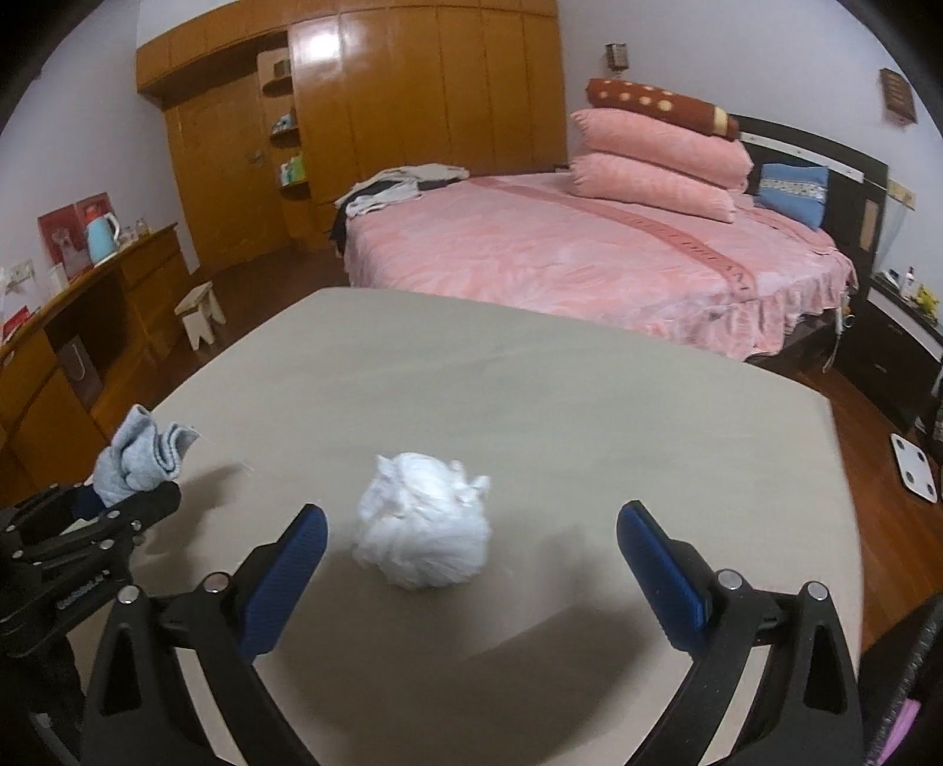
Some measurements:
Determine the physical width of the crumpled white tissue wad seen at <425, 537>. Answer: 2.2 inches.
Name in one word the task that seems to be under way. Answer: Grasping
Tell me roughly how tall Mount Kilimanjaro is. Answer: About 5,895 metres
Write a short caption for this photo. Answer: A gripper reaches over a beige surface toward a crumpled white bundle in a bedroom.
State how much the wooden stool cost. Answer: The photo doesn't show what the stool cost, so I can't tell.
